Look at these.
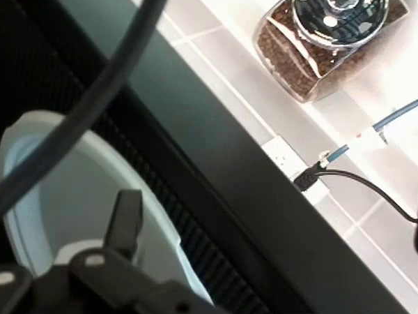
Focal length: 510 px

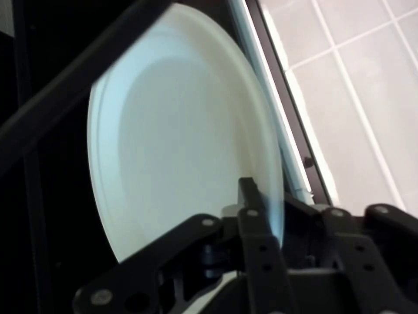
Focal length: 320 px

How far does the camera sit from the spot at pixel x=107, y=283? about 88 millimetres
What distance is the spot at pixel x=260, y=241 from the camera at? about 100 millimetres
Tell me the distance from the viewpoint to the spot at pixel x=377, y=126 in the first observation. about 698 millimetres
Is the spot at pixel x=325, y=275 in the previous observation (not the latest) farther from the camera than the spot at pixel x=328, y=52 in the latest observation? no
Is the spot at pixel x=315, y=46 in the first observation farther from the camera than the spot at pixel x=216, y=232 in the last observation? yes
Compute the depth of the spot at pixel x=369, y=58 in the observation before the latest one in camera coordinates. about 800 millimetres
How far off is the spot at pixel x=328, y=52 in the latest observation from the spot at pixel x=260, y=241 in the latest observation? about 607 millimetres
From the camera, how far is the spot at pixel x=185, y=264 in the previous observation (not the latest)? about 236 millimetres
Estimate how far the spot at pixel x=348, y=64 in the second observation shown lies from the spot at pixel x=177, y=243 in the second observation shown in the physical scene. about 599 millimetres
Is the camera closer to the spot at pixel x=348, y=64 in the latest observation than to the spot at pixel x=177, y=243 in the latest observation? no
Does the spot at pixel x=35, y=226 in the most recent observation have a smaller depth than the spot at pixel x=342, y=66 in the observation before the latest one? yes
